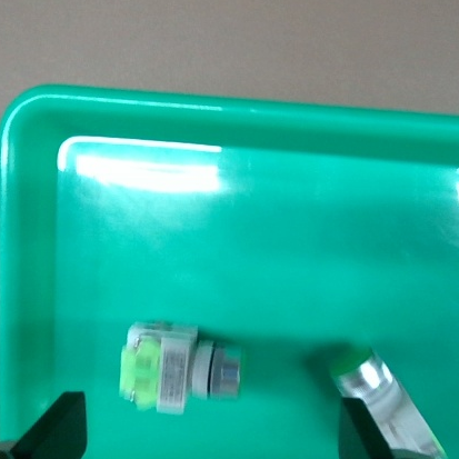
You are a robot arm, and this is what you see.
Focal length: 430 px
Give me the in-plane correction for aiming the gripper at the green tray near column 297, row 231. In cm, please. Right 4.1 cm, up 7.0 cm.
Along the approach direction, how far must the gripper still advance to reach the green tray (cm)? About 7.5 cm.
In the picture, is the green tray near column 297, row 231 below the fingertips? No.
